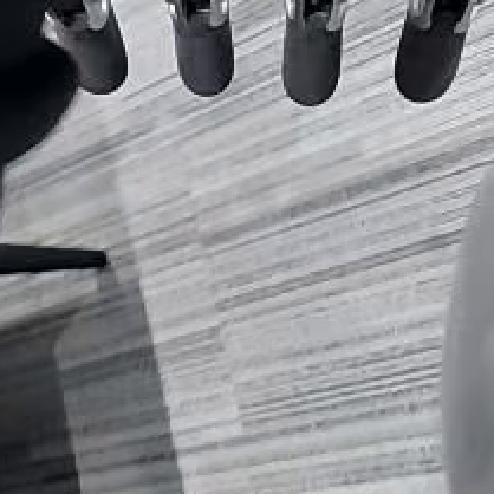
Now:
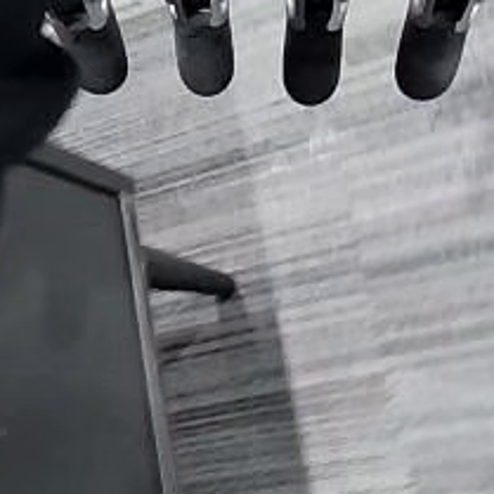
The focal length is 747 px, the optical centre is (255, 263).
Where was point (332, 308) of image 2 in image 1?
[179, 273]
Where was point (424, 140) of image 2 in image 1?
[239, 122]
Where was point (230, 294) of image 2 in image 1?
[104, 266]
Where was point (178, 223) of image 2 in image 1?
[61, 209]
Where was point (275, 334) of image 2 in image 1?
[139, 298]
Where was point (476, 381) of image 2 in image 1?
[285, 328]
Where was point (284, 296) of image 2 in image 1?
[144, 266]
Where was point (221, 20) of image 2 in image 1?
on the gripper
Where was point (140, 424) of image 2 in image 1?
out of view
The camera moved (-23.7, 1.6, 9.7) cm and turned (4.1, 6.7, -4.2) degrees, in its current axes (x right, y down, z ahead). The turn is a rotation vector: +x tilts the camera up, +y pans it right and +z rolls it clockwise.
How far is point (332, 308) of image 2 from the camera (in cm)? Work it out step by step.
Match in image 1: (179, 273)
Lens distortion: small
Corrected for the turn = (179, 273) rotated by (-4.1, -6.7, 4.2) degrees = (86, 318)
Parallax in x = 86 - 332 = -246 px
Pixels from centre = 86 - 255 = -169 px
Depth = (focal length · move right - pixels from centre · move ahead) / parallax = (747 · (-23.7) - (-169) · 9.7) / (-246) = (-17703.9 - (-1639.3)) / (-246) = -16064.6 / (-246) = 65.3 cm
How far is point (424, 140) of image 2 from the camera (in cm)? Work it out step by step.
Match in image 1: (239, 122)
Lens distortion: small
Corrected for the turn = (239, 122) rotated by (-4.1, -6.7, 4.2) degrees = (160, 172)
Parallax in x = 160 - 424 = -264 px
Pixels from centre = 160 - 255 = -95 px
Depth = (focal length · move right - pixels from centre · move ahead) / parallax = (747 · (-23.7) - (-95) · 9.7) / (-264) = (-17703.9 - (-921.5)) / (-264) = -16782.4 / (-264) = 63.6 cm
